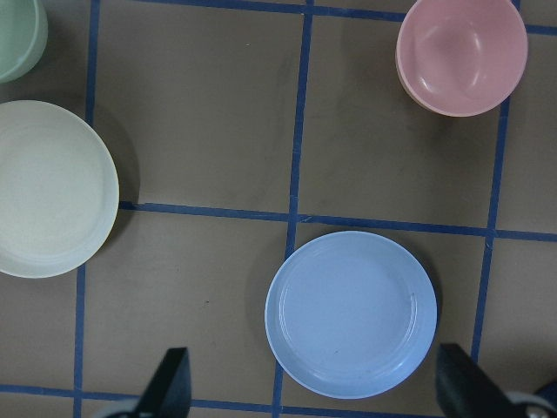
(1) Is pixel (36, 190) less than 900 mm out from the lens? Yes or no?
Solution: yes
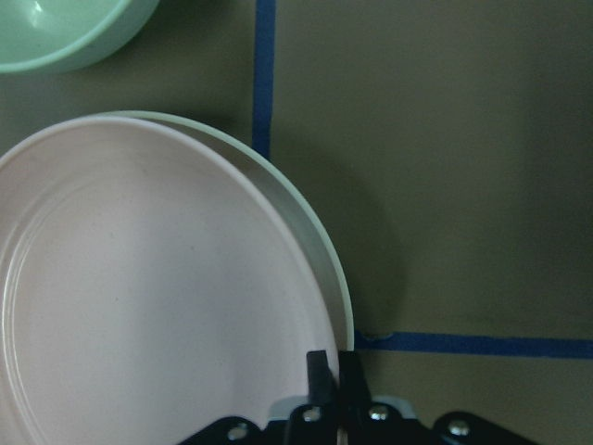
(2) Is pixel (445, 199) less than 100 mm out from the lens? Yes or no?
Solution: no
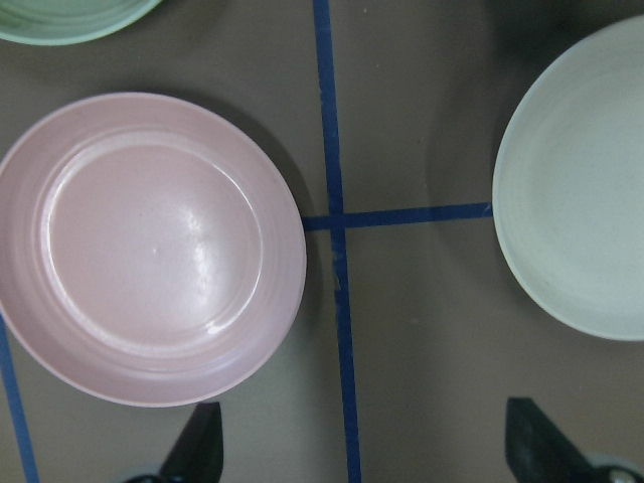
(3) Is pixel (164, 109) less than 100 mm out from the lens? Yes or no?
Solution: no
